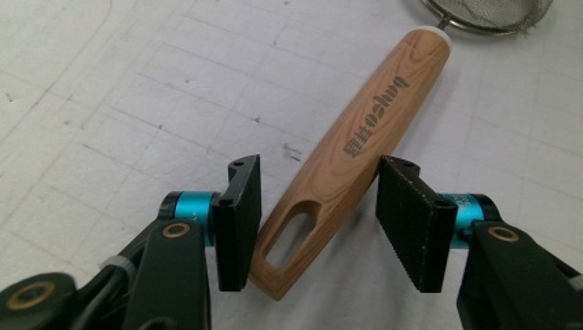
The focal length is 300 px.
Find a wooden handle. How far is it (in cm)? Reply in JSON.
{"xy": [326, 189], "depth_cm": 9.6}
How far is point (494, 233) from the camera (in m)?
0.064
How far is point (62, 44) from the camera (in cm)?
14.1
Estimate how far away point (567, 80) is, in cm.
13.4
